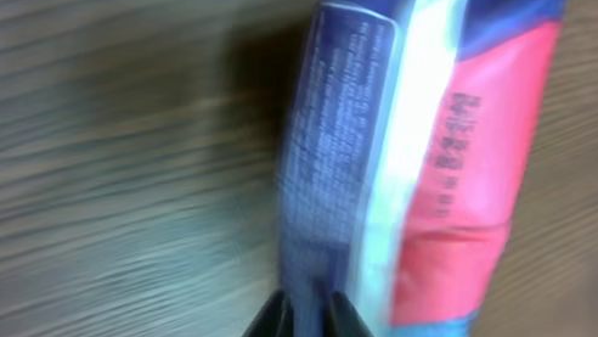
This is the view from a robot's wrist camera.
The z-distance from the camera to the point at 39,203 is 6.9 in.
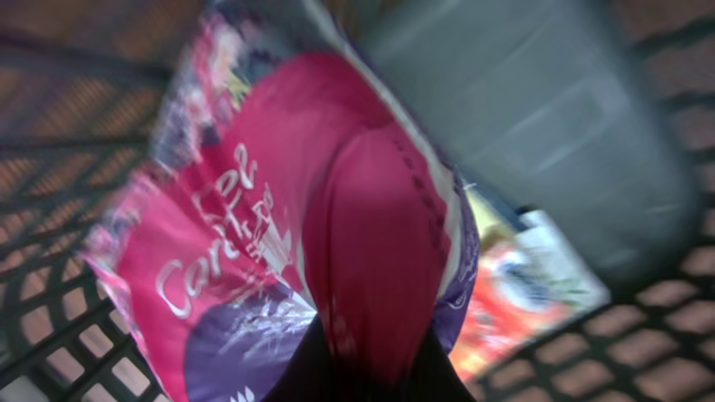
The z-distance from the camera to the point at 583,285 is 9.1 in.
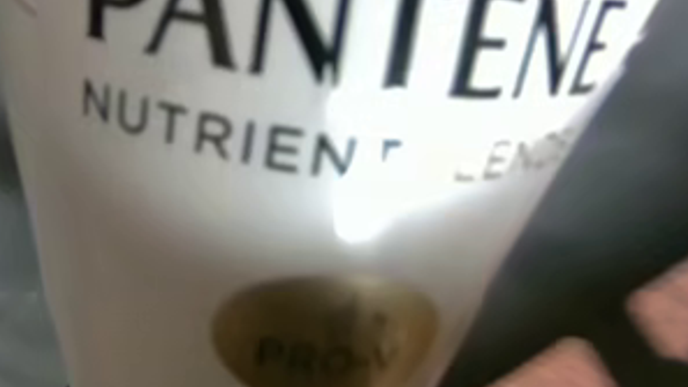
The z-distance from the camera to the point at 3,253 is 5.1 in.
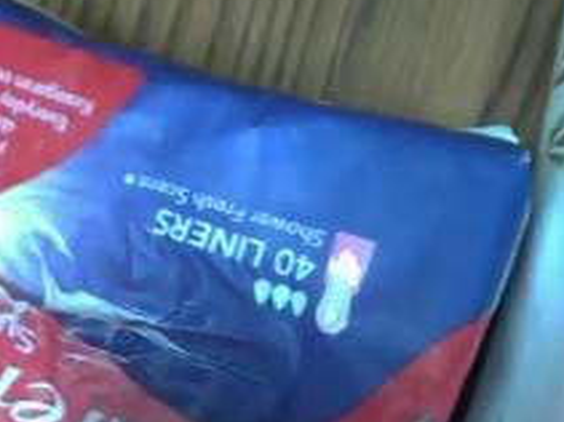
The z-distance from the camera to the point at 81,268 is 5.9 in.
